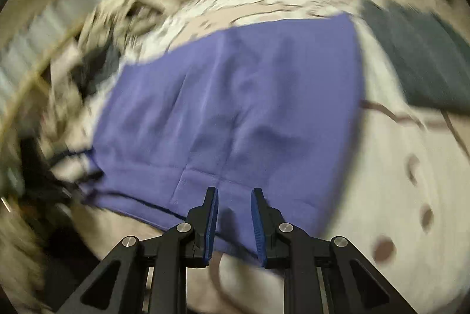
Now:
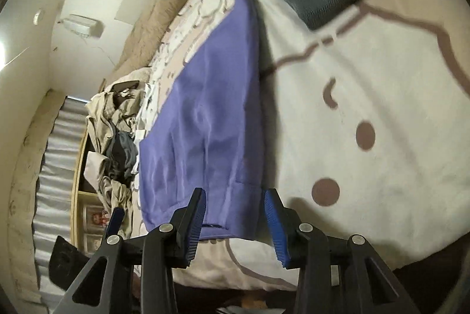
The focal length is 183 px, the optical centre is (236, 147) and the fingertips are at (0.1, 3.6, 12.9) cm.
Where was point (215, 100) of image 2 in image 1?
[285, 84]
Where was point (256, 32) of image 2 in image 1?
[359, 60]
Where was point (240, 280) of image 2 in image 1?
[200, 301]
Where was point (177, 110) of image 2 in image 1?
[213, 61]
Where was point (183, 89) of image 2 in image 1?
[230, 45]
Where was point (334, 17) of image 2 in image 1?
[424, 107]
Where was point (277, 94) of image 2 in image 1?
[367, 133]
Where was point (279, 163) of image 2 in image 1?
[348, 200]
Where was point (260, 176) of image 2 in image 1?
[330, 206]
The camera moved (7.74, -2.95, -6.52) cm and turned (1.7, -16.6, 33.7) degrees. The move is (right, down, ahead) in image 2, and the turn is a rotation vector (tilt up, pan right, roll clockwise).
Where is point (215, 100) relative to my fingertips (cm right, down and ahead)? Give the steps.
Same point in image 1: (285, 84)
Lens distortion: small
Without the rotation = (285, 84) rotated by (-1.7, 16.6, -33.7) degrees = (296, 51)
Disparity in x = 296 − 215 = 81 px
Pixels from centre = 296 − 236 = 60 px
Depth = (focal length × move right − pixels from centre × move ahead) / disparity = (183 × 7.74 − 60 × (-6.52)) / 81 = (1416.42 − (-391.2)) / 81 = 1807.62 / 81 = 22.3 cm
Right of the camera = (x − centre x) × depth / focal length = (215 − 236) × 22.3 / 183 = -2.6 cm
Down from the camera = (y − centre y) × depth / focal length = (100 − 147) × 22.3 / 183 = -5.7 cm
Offset = (right, down, depth) − fingertips = (-2.6, -5.7, 22.3) − (0.1, 3.6, 12.9) = (-2.7, -9.3, 9.4) cm
Between the fingers? no
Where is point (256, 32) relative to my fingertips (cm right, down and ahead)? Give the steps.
Same point in image 1: (359, 60)
Lens distortion: too large to triangulate
Estimated depth ≈ 18.8 cm
Right of the camera ≈ 2.4 cm
Down from the camera ≈ -13.8 cm
Offset = (right, down, depth) − fingertips = (2.4, -13.8, 18.8) − (0.1, 3.6, 12.9) = (2.3, -17.4, 5.9) cm
Between the fingers? no
